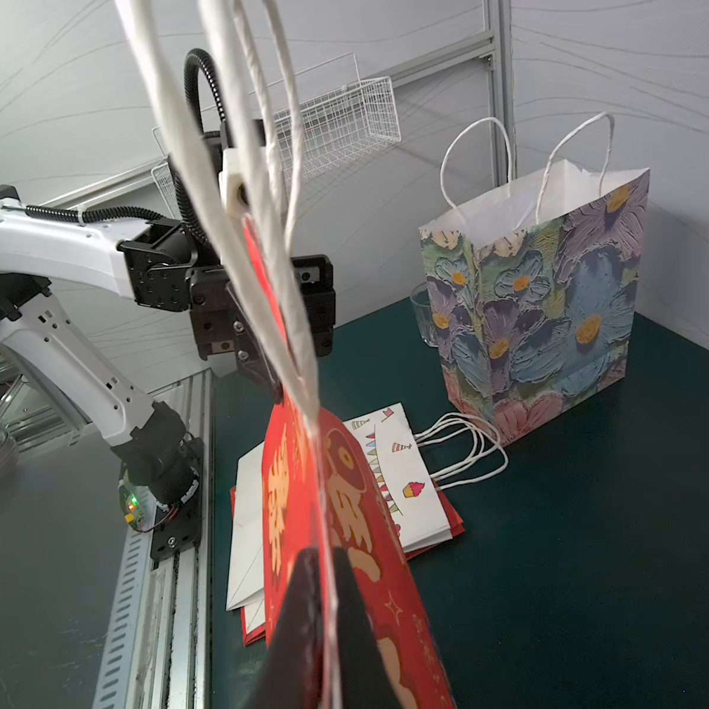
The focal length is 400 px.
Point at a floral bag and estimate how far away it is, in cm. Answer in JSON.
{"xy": [533, 254], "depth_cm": 41.0}
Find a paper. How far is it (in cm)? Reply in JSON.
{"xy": [246, 562], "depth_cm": 48.7}
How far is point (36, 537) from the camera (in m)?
0.645
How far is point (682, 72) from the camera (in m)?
0.485
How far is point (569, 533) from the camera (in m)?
0.428
